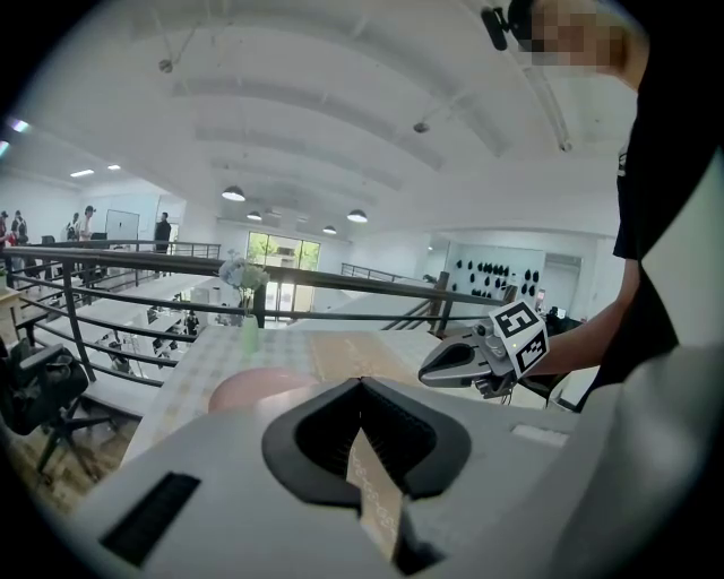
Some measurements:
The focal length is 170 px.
**For this image, determine the depth of the surface at (476, 204). Measure in m.**
2.63m

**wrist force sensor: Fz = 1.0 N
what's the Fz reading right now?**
1.0 N

**Quick one: depth of the surface at (226, 195) (m)?**
2.90m

**Q: distance between the surface at (226, 195) and the point @ (255, 388) (m)?**
4.39m

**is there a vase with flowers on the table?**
Yes, a pale green one.

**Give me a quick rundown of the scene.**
A bright white indoor space with an arched ceiling, seen from an upper level with dark metal railings. There's a table with a checked cloth and flowers in front, and a person in a black top at the right with a second gripper carrying black-and-white markers. More people stand in the background at the left, and there are windows and hanging lamps further back.

**Which is nearer to us in this shot, the surface at (368, 346) or the point @ (255, 388)?**
the point @ (255, 388)

